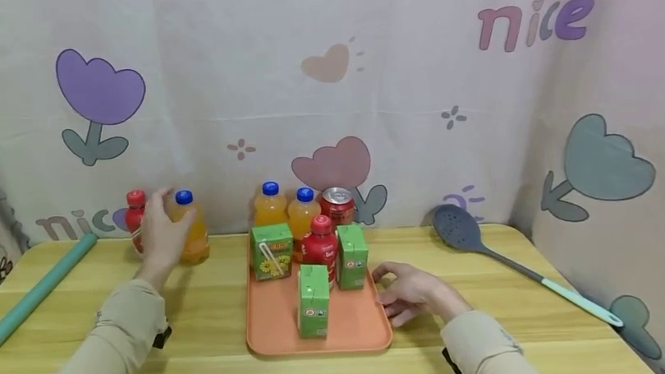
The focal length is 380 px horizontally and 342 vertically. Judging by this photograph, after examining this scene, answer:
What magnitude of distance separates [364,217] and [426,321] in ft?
0.828

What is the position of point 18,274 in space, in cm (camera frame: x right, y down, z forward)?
(-57.5, 18.2, 63.2)

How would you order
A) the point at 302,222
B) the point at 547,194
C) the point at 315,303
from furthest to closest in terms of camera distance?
the point at 547,194 > the point at 302,222 > the point at 315,303

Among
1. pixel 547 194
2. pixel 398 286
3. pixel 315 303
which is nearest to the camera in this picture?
pixel 315 303

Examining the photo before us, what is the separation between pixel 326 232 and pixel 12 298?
54.0cm

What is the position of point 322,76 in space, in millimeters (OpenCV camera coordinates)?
(-17, -202, 617)

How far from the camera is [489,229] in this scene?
87.0 cm

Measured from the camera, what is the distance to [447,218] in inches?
32.64

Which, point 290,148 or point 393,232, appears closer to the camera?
point 290,148

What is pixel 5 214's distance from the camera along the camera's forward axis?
643 millimetres

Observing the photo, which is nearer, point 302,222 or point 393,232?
point 302,222

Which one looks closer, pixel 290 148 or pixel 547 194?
pixel 290 148

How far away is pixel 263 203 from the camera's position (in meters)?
0.689

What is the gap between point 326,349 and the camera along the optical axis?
1.922ft

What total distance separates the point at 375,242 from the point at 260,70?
453 mm

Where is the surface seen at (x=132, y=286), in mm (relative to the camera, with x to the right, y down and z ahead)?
(-252, 142, 460)

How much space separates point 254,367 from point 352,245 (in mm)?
241

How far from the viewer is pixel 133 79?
1.786 ft

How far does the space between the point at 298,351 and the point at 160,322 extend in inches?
8.24

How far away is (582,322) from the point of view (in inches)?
26.51

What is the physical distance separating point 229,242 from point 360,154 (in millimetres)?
334

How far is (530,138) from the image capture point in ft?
2.540

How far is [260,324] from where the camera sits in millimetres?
608
